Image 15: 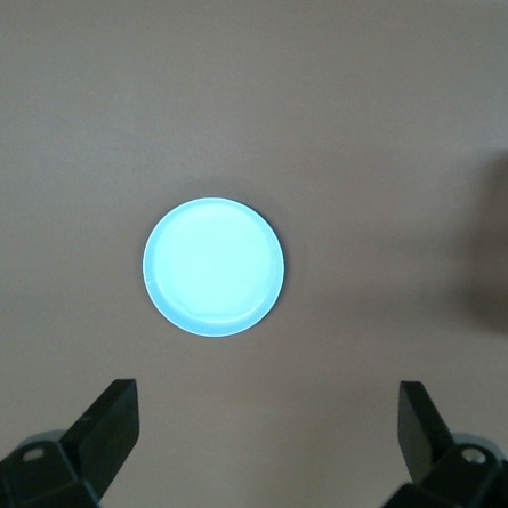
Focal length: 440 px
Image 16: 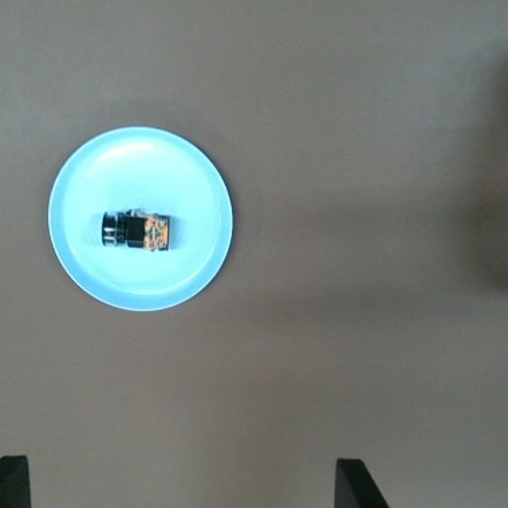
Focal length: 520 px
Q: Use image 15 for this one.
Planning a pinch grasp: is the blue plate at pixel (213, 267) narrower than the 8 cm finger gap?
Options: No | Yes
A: No
